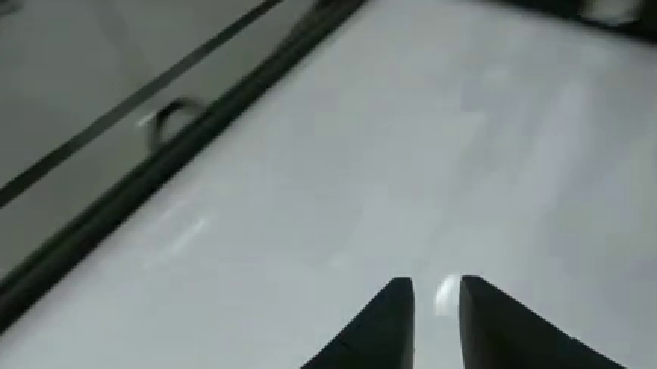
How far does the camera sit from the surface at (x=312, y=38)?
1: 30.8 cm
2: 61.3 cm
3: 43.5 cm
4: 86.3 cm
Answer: 2
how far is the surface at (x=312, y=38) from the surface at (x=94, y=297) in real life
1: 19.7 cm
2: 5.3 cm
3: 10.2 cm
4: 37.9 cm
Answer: 4
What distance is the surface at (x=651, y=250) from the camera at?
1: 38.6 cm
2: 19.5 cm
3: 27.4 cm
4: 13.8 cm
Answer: 1
